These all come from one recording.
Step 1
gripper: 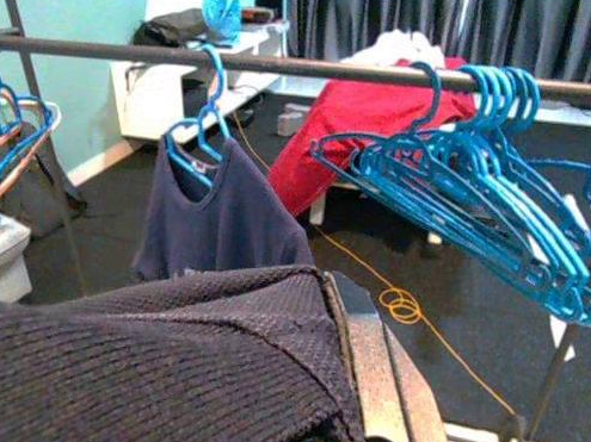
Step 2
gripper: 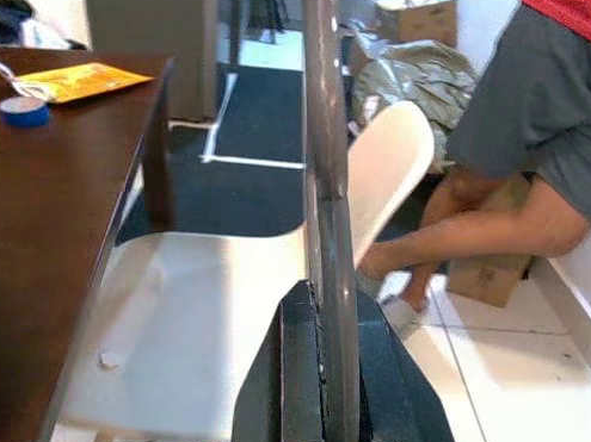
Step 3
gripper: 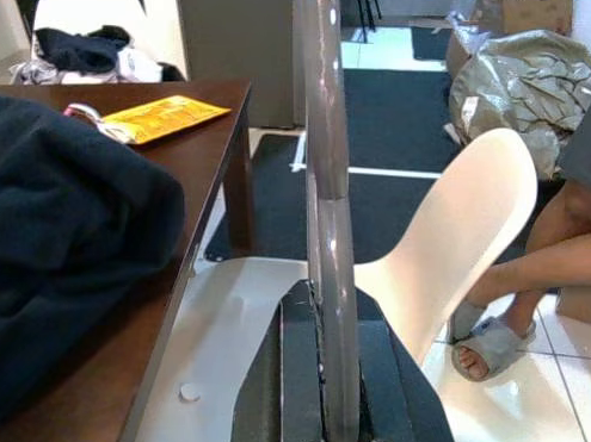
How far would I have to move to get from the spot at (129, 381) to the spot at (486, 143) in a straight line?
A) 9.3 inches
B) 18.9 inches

B

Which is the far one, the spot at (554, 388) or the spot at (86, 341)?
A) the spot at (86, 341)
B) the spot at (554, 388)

B

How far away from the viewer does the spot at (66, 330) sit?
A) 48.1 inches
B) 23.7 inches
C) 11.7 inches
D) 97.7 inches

C

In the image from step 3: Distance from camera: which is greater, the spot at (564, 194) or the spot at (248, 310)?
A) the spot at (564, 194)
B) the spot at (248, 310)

A

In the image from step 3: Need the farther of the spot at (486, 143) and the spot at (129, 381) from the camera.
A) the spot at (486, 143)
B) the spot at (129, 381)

A

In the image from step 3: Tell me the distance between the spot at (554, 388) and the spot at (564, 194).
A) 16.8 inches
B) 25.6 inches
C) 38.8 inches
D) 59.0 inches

A

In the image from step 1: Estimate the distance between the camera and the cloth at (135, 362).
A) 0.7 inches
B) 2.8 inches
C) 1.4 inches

B

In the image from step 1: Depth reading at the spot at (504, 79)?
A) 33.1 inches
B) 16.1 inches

B

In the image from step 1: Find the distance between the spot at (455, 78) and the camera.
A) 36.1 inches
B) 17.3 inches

B

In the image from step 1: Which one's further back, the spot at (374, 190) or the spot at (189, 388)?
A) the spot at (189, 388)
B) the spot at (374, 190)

B

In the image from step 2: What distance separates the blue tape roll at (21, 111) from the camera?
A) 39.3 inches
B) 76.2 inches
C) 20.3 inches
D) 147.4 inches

C

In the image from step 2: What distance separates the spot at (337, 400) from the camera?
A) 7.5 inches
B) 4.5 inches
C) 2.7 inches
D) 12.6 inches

C

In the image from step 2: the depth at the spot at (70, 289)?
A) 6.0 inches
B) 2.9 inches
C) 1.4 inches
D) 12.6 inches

D

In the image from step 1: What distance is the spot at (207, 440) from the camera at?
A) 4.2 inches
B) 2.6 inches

B

